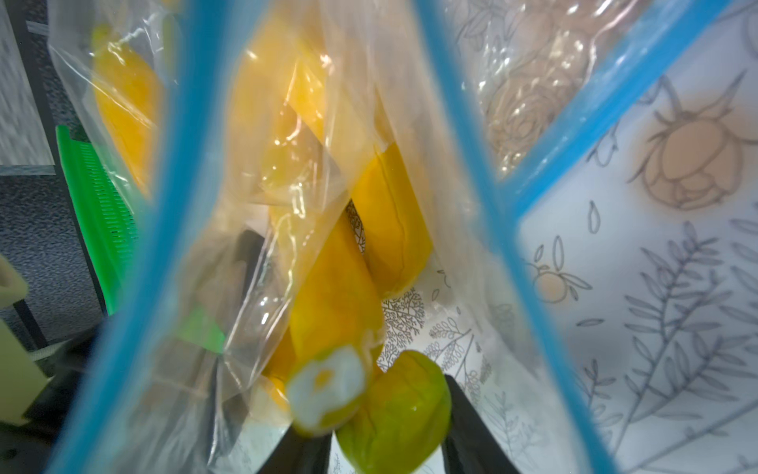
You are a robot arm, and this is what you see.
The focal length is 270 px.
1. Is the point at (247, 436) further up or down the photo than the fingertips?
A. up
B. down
B
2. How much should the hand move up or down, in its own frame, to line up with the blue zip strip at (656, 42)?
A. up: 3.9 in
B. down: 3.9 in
A
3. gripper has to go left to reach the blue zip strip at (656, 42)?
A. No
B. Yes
A
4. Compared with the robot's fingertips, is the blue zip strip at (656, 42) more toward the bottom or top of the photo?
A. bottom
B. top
B
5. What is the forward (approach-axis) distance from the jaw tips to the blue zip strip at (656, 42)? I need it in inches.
0.5 in.
